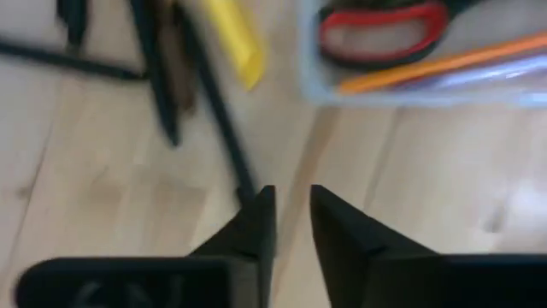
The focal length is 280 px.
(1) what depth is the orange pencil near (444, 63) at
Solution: 15.2 centimeters
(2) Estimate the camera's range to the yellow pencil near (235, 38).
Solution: 14.4 centimeters
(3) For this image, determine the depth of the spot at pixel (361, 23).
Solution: 14.7 centimeters
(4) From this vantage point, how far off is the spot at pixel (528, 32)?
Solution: 16.0 centimeters
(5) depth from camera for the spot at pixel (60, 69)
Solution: 14.2 centimeters
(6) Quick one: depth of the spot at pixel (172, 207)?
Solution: 15.4 centimeters
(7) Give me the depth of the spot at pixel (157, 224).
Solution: 15.4 centimeters
